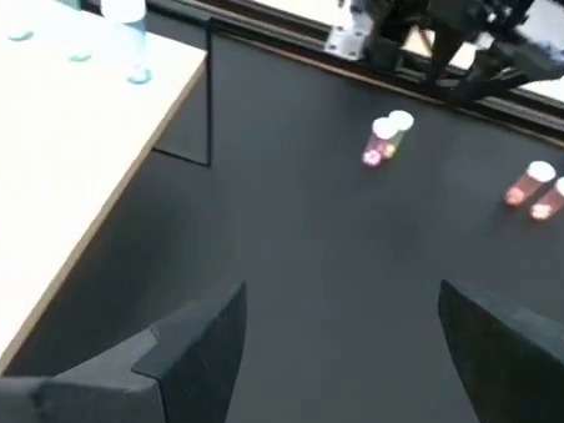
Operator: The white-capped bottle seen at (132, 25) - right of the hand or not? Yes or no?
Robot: no
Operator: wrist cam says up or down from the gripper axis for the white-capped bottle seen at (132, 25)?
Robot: up
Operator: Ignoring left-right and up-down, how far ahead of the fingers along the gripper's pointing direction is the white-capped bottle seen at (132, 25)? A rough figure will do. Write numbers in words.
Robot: two hundred seventeen millimetres
